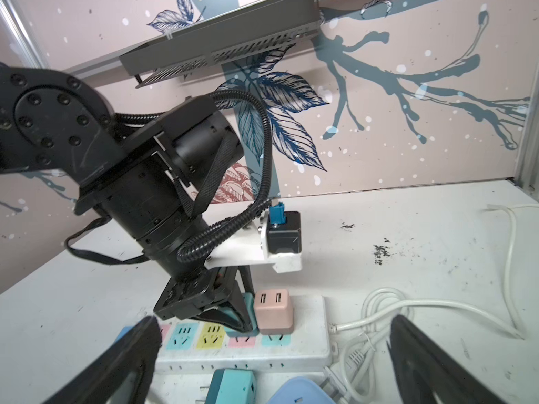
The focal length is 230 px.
which way to slide the white power strip so it lines up with the gripper, left or right in the photo? right
Can you say whether the gripper must move left to come in line with the teal plug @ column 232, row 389, which is not moving? Write 1 for yes and 0 for no. 1
Is advancing the gripper 1 inch too little to take its fingertips up to the teal plug? Write 1 for yes and 0 for no. 1
